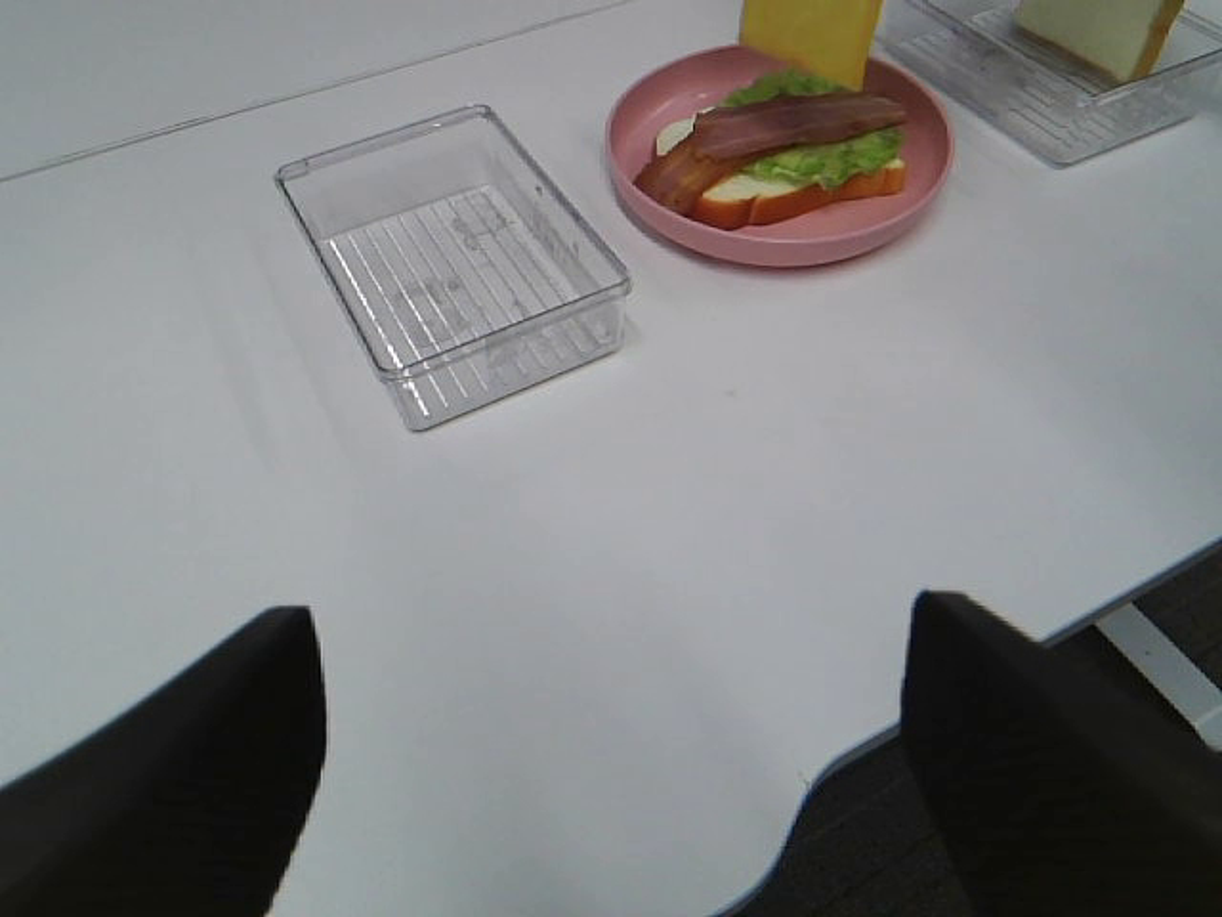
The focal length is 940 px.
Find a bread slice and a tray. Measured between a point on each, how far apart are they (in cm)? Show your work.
Bread slice: at (739, 201), depth ≈ 54.5 cm
Tray: at (478, 287), depth ≈ 53.8 cm
Difference in the image plane ≈ 15.9 cm
Depth difference = 54.5 − 53.8 = 0.7 cm
Total distance = √(difference in the image plane² + depth difference²) = √(15.9² + 0.7²) = 15.9 cm
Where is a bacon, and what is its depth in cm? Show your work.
Position in the image: (783, 123)
Edges: (692, 138), (899, 103)
Size in the image = √((899 − 692)² + (138 − 103)²) = 210 px
Real size ≈ 13.3 cm
Depth = focal length × real size ÷ size in the image = 940 × 13.3 ÷ 210 = 59.5 cm
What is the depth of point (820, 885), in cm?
101.2
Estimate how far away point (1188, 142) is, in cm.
60.5
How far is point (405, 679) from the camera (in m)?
0.383
